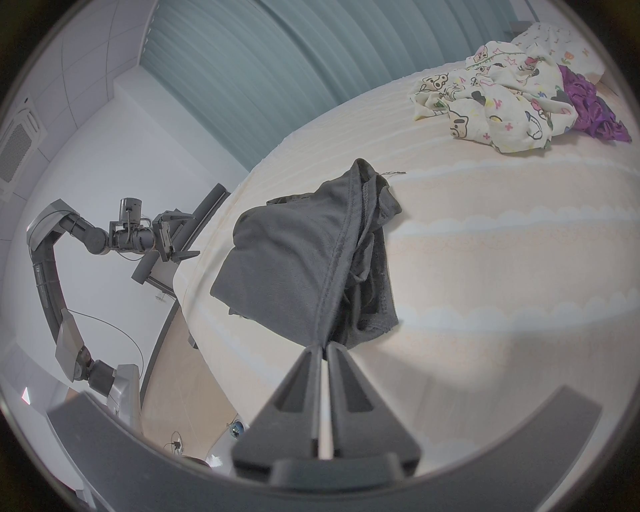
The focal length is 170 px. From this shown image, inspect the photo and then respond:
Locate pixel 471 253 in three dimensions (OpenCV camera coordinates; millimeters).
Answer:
(109, -2, 100)

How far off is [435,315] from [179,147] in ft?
9.212

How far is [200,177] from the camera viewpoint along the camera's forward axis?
1.902 metres

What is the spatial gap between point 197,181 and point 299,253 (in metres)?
2.557

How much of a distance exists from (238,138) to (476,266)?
2.596 metres

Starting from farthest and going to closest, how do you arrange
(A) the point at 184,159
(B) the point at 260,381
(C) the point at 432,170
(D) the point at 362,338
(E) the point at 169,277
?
(E) the point at 169,277, (A) the point at 184,159, (C) the point at 432,170, (B) the point at 260,381, (D) the point at 362,338

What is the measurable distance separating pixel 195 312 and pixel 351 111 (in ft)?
2.886

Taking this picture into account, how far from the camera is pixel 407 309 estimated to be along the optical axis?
0.358ft

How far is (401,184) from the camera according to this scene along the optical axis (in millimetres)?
180

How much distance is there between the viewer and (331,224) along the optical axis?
18.2 centimetres

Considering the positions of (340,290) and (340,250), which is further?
(340,250)

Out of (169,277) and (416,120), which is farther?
(169,277)

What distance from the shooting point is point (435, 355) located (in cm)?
8.2

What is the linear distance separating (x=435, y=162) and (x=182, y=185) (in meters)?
2.653

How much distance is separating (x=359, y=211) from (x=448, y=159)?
0.133 metres

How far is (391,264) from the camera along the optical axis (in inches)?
5.37

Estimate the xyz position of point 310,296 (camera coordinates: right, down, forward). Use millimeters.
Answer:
(-8, 35, 151)

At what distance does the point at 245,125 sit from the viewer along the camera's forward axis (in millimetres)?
1648

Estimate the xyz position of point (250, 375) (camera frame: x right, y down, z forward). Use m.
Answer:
(-0.072, 0.123, 0.150)

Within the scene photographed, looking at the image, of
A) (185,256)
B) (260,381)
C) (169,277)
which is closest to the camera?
(260,381)

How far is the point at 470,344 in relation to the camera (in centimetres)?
7.3

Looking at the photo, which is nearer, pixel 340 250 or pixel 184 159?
pixel 340 250

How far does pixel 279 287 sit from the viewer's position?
0.603ft
